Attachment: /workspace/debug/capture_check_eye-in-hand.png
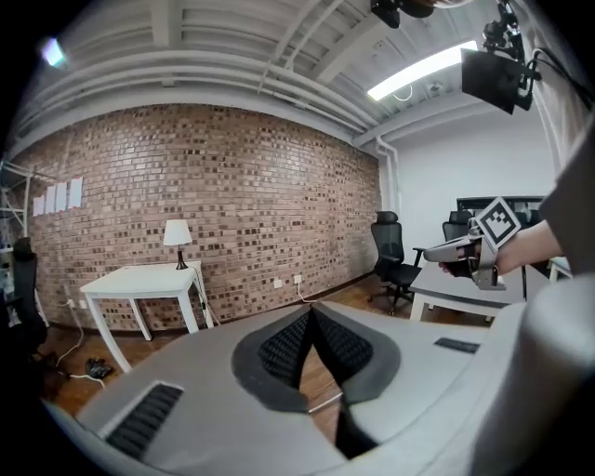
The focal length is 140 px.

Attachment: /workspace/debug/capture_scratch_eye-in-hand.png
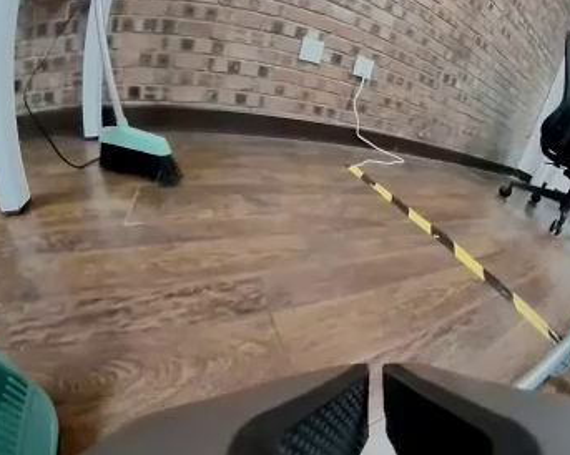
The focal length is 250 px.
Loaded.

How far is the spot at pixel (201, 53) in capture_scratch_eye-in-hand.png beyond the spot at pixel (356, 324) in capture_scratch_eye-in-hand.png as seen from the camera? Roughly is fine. 0.5 metres
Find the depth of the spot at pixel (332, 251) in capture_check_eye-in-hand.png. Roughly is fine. 1.8 metres
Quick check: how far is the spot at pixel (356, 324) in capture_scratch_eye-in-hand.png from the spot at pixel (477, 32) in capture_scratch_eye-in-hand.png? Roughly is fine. 1.6 metres
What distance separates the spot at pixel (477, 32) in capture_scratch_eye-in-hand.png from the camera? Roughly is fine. 0.9 metres
